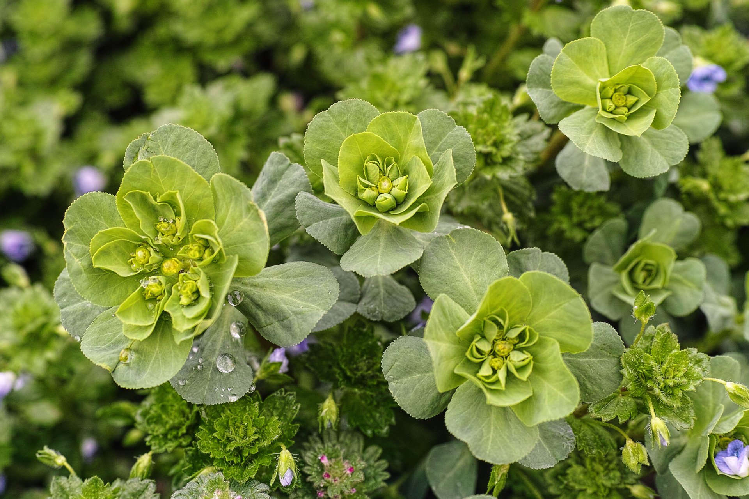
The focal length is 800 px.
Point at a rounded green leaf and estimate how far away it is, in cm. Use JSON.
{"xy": [80, 255], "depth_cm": 16.5}
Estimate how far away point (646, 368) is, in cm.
17.0
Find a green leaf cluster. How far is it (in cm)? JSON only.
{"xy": [616, 92], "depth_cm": 18.4}
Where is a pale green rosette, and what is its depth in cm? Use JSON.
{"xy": [181, 259], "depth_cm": 16.9}
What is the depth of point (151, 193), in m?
0.164
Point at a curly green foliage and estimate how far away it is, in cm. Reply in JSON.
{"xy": [656, 379], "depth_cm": 16.8}
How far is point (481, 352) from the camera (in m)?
0.162
